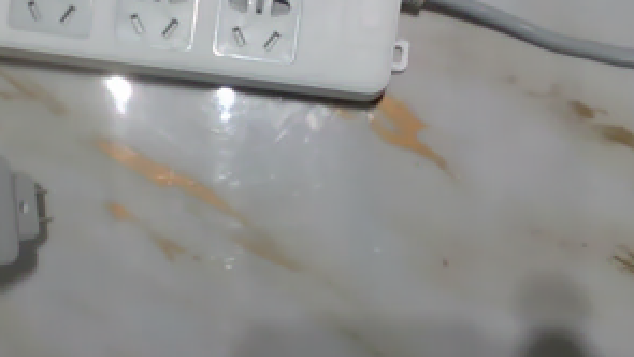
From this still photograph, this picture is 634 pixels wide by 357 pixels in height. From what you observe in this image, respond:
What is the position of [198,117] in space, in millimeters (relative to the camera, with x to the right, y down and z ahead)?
(-52, -27, 424)

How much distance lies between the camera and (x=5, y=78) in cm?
41.9

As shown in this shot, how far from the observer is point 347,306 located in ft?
1.405

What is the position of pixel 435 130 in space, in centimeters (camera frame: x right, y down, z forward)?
(5.2, -2.1, 43.2)

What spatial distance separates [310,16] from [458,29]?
2.89 inches

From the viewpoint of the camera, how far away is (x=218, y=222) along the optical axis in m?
0.425

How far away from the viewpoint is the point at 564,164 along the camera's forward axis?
436mm

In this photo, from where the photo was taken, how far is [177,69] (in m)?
0.398

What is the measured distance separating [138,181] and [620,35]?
8.63 inches

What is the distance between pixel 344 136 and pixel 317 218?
3.8cm

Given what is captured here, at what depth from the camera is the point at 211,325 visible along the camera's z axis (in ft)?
1.390

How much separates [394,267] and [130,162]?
12.5 cm

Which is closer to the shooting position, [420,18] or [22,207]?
[22,207]

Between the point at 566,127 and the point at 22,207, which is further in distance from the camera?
the point at 566,127

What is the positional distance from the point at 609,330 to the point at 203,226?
0.604 feet

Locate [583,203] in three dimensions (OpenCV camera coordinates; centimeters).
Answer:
(11.6, 1.1, 43.6)

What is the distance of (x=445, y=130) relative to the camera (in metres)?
0.432

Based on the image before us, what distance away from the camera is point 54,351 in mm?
419

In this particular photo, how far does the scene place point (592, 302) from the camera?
1.432 ft

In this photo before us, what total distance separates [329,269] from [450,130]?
0.265 feet
